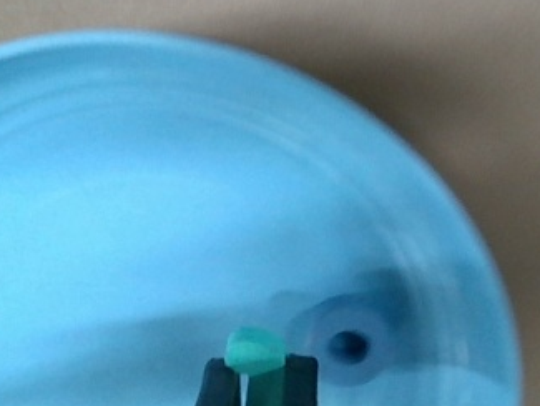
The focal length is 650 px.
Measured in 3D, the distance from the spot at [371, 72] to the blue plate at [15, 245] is 4.3 inches.
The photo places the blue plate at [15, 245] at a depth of 7.3 inches.
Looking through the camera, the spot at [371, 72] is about 6.6 inches away.
